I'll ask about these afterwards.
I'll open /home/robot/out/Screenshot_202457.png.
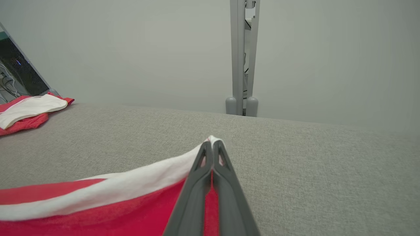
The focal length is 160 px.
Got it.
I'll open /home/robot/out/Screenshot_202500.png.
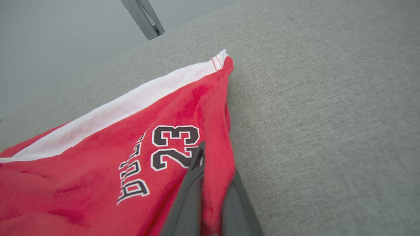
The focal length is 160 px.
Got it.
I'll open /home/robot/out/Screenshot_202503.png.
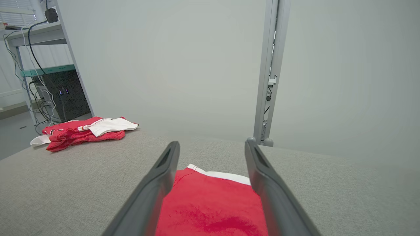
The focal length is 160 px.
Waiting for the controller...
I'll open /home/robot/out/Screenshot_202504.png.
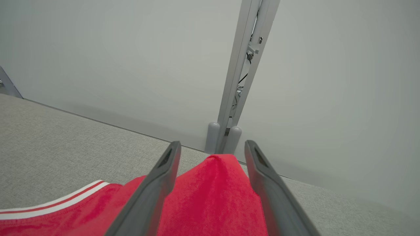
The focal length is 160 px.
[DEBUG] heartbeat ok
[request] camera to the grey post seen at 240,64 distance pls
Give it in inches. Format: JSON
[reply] {"estimate_in": 15.7}
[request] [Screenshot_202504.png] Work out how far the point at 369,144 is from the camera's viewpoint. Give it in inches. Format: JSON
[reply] {"estimate_in": 16.6}
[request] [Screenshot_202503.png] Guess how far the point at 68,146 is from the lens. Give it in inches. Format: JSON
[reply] {"estimate_in": 16.4}
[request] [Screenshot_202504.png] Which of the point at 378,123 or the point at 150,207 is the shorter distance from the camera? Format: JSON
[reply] {"estimate": "point at 150,207"}
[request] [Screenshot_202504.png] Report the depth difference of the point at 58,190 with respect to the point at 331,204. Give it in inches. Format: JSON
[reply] {"estimate_in": -1.8}
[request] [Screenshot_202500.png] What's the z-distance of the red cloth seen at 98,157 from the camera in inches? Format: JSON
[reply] {"estimate_in": 5.7}
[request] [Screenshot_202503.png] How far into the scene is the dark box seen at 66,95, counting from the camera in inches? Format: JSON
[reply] {"estimate_in": 59.7}
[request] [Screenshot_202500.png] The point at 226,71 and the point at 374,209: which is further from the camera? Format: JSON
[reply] {"estimate": "point at 226,71"}
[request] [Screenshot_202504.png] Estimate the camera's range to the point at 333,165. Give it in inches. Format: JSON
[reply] {"estimate_in": 19.7}
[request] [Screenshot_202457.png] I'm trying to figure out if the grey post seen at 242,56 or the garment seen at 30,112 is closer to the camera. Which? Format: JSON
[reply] {"estimate": "garment"}
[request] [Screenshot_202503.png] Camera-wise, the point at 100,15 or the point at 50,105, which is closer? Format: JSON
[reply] {"estimate": "point at 100,15"}
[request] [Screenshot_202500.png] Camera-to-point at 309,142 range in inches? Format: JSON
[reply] {"estimate_in": 4.3}
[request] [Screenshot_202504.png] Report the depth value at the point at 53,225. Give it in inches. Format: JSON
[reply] {"estimate_in": 6.1}
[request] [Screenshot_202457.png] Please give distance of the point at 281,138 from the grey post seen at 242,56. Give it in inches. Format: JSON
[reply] {"estimate_in": 12.6}
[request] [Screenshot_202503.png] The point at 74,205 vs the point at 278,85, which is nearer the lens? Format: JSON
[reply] {"estimate": "point at 74,205"}
